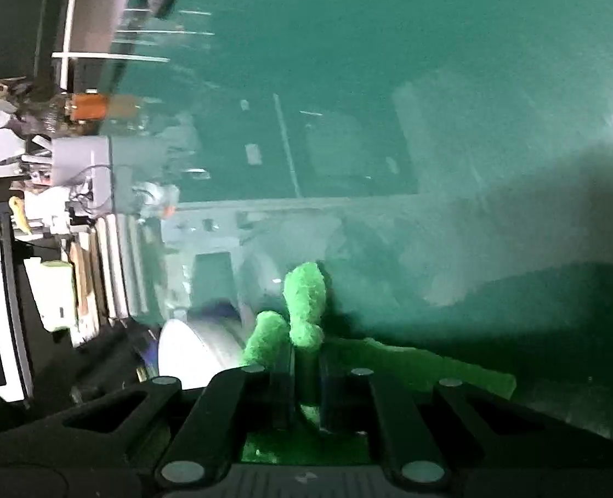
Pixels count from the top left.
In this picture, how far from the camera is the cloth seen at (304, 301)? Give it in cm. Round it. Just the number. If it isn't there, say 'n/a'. 17
